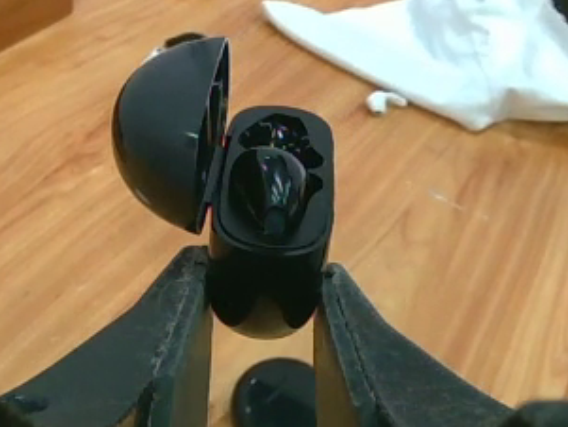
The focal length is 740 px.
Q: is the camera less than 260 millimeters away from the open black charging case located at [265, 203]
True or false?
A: true
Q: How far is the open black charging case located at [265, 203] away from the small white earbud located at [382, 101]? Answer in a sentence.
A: As the crow flies, the open black charging case located at [265, 203] to the small white earbud located at [382, 101] is 417 millimeters.
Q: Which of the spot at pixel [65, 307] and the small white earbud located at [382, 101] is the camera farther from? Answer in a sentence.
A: Of the pair the spot at pixel [65, 307] and the small white earbud located at [382, 101], the one farther out is the small white earbud located at [382, 101].
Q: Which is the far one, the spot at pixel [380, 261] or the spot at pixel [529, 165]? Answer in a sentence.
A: In terms of distance to the camera, between the spot at pixel [380, 261] and the spot at pixel [529, 165] the larger belongs to the spot at pixel [529, 165].
